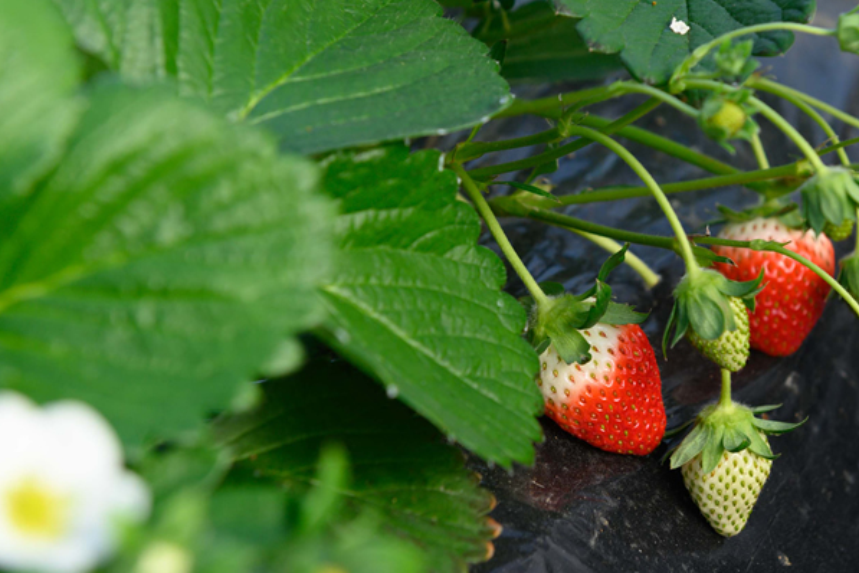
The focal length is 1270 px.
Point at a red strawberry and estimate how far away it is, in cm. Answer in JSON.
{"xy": [782, 282], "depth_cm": 28.5}
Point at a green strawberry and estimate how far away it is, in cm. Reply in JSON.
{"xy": [727, 459], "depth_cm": 24.8}
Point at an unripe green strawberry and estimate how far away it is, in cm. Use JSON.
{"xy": [728, 488], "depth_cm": 24.9}
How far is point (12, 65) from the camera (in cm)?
15.3
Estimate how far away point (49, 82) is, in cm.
15.4
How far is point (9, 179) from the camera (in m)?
0.152
